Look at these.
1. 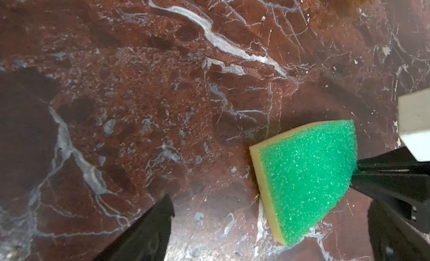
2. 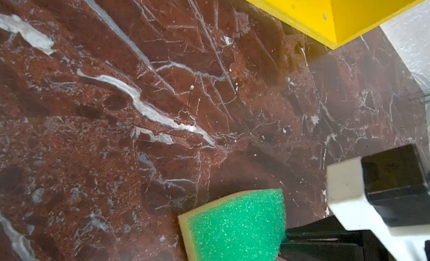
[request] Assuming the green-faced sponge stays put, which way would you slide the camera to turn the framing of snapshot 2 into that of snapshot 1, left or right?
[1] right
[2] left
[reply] 2
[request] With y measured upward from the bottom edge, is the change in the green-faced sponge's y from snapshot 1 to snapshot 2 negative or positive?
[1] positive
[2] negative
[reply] 2
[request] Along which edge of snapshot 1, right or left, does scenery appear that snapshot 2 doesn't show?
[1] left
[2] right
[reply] 1
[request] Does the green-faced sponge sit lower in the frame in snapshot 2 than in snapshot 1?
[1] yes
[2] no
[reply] 1
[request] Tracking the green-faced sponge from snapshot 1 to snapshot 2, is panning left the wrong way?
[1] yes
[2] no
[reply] 2
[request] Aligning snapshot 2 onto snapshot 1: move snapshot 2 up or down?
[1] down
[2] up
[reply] 2
